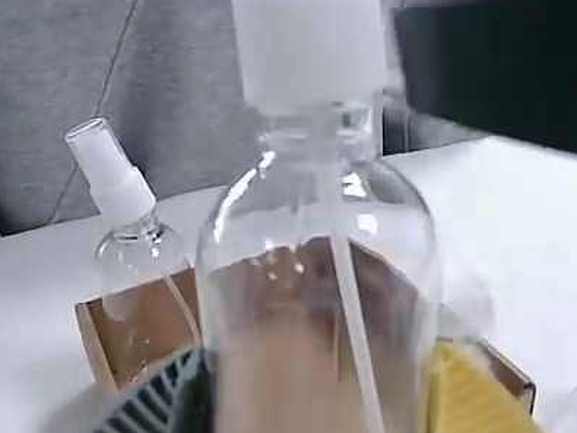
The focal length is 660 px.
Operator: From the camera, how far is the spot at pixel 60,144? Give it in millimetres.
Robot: 514
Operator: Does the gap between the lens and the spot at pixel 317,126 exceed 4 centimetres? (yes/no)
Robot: Yes
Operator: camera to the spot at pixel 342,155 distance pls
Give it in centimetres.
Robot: 9.4
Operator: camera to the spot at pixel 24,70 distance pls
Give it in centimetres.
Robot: 47.1
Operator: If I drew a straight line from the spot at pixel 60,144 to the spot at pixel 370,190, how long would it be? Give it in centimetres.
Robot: 46.2
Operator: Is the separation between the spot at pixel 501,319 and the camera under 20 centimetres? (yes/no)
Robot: No
